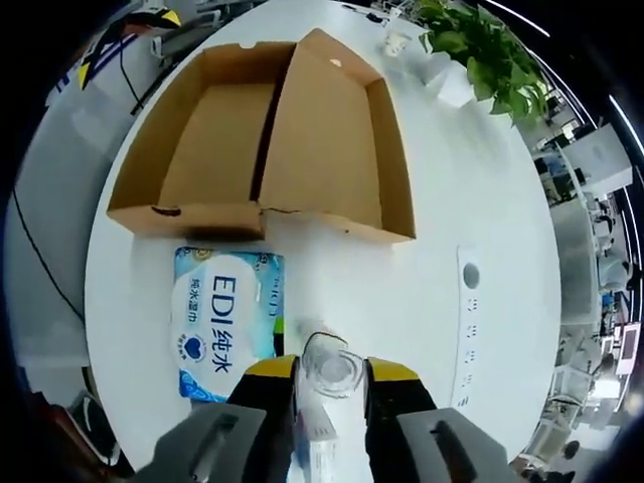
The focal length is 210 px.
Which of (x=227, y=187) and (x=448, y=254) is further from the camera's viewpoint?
(x=448, y=254)

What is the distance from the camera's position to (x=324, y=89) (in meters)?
0.205

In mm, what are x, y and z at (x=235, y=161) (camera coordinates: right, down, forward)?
(-118, -121, 223)

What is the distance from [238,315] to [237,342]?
2.1cm

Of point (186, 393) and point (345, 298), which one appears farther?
point (345, 298)

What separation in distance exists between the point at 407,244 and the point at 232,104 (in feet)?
1.084

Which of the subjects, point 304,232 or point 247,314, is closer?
point 247,314

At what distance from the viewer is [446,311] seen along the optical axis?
0.260 m

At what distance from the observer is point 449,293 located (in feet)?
0.870

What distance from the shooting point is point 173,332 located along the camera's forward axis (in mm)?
122

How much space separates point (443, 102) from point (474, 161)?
7.30 inches

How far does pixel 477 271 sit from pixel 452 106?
1.397 feet

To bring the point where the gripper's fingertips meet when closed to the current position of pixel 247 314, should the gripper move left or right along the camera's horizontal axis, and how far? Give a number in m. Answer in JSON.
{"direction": "left", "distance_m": 0.074}

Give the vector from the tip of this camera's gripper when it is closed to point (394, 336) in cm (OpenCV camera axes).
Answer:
(6.5, 3.7, 10.9)

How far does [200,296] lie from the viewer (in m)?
0.136

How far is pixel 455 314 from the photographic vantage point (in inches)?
10.35

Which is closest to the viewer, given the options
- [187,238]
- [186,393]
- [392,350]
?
[186,393]

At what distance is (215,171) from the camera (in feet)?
0.705

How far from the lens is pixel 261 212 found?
14.5 cm

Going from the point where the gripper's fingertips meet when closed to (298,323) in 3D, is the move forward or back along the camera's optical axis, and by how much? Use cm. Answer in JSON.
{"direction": "forward", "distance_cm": 8.6}

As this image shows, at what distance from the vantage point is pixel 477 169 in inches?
13.25

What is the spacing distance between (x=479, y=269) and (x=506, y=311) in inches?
4.90

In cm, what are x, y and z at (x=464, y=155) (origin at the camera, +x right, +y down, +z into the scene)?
(27.0, -21.2, 33.3)

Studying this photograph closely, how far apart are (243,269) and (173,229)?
0.309 feet

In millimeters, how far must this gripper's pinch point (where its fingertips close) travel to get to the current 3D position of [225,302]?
94

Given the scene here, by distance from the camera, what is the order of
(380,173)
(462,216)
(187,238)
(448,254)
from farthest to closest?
(462,216) > (448,254) > (380,173) > (187,238)

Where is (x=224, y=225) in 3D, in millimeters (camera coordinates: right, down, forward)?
(-91, -29, 163)
